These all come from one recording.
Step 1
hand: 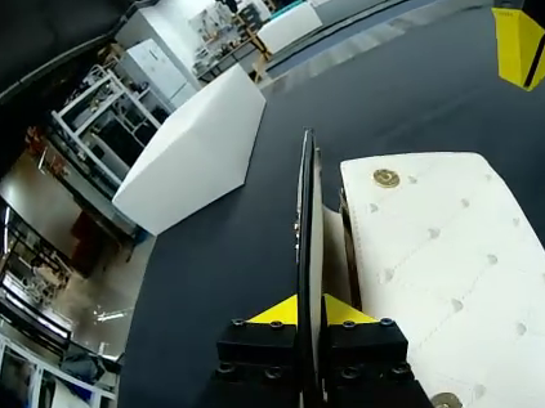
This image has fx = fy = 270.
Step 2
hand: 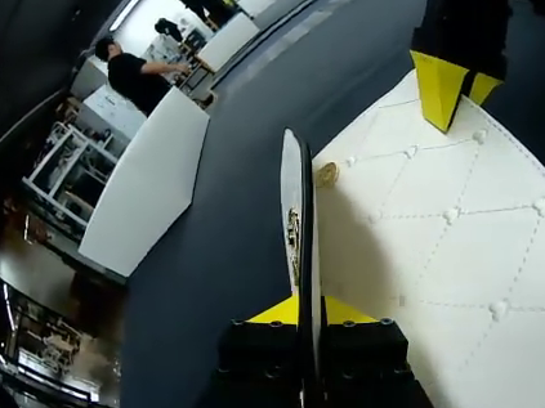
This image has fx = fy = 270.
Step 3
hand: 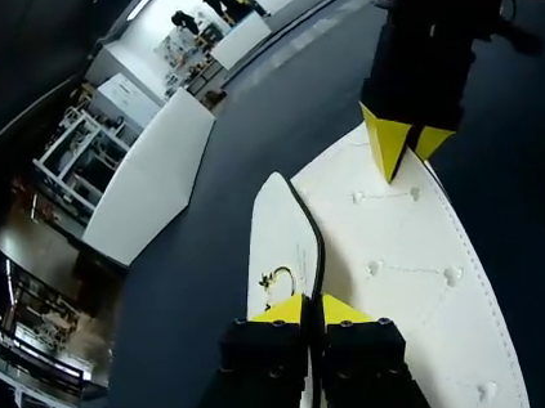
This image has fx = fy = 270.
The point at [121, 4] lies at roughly 133in from the camera.
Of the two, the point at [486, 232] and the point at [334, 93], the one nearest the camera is the point at [486, 232].
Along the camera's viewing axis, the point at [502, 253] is 5in out.
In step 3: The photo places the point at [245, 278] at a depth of 11in.
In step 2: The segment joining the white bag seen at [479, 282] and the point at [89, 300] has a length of 195in.
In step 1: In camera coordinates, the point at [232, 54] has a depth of 182in.
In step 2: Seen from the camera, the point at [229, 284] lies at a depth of 11in.
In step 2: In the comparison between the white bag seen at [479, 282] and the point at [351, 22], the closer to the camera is the white bag seen at [479, 282].
